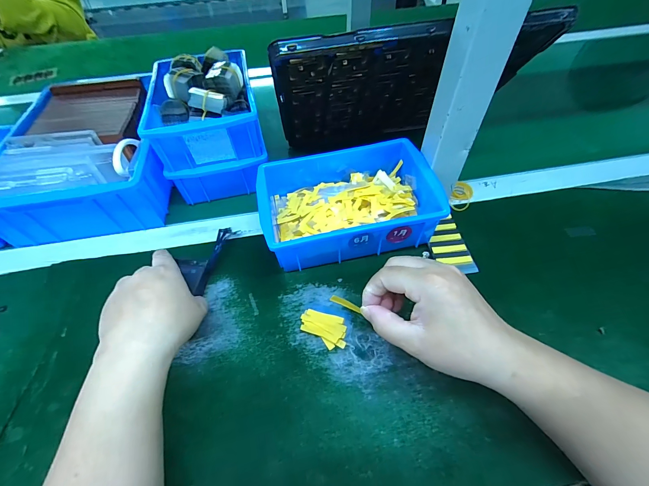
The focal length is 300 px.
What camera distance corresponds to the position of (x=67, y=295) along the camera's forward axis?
0.345 meters

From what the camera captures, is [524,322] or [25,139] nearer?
[524,322]

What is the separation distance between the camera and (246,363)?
295 mm

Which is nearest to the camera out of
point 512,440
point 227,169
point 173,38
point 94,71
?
point 512,440

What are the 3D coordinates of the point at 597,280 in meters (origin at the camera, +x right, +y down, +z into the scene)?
(0.304, 0.042, 0.337)

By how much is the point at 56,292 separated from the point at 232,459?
0.922 ft

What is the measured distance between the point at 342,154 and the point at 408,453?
13.17 inches

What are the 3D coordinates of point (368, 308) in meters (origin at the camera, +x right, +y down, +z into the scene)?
(0.036, 0.054, 0.248)

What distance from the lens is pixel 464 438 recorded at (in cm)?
25.1

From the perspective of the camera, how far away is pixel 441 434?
25.3 cm

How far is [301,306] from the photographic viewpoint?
330 mm

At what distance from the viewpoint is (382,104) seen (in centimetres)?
42.5

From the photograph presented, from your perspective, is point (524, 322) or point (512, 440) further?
point (524, 322)

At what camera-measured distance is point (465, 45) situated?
10.14 inches

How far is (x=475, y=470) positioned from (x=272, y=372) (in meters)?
0.185

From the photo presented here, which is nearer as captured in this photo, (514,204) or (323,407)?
(323,407)

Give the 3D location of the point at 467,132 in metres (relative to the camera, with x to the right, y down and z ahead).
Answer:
(0.152, -0.118, 0.321)

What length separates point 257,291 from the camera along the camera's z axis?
0.344 m

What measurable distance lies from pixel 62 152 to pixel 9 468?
1.131 ft

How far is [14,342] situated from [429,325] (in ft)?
1.364

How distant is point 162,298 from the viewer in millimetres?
245

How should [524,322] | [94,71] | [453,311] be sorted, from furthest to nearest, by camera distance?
1. [94,71]
2. [524,322]
3. [453,311]

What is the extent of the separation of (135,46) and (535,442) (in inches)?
44.80
